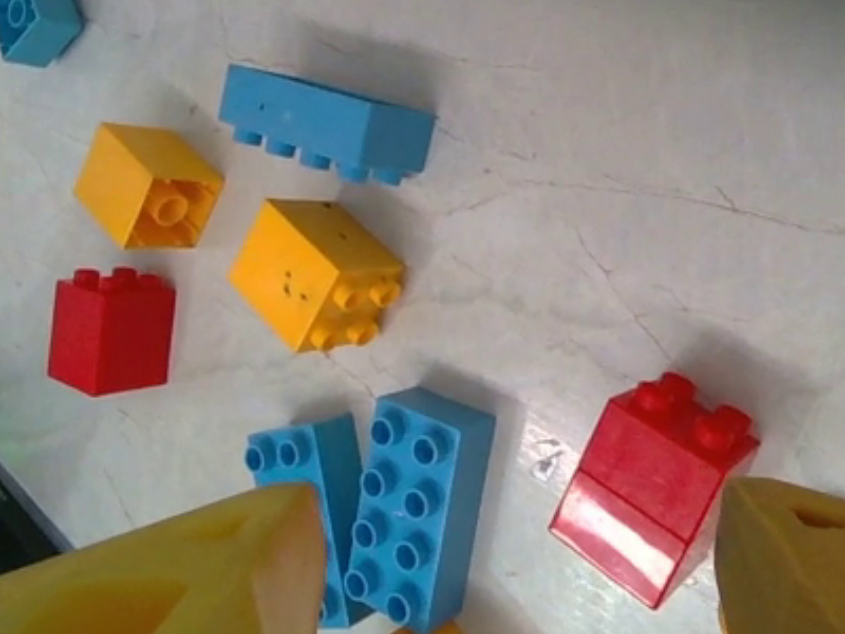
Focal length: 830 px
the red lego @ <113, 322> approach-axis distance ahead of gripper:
18.9 centimeters
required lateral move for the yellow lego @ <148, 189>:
Left
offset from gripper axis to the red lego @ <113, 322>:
Left 14.7 centimeters; down 9.9 centimeters
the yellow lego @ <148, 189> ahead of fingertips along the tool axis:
19.5 centimeters
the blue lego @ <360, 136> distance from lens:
23.8 centimeters
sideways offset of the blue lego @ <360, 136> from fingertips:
Left 4.3 centimeters
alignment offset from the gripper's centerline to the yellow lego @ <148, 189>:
Left 12.7 centimeters; down 4.8 centimeters
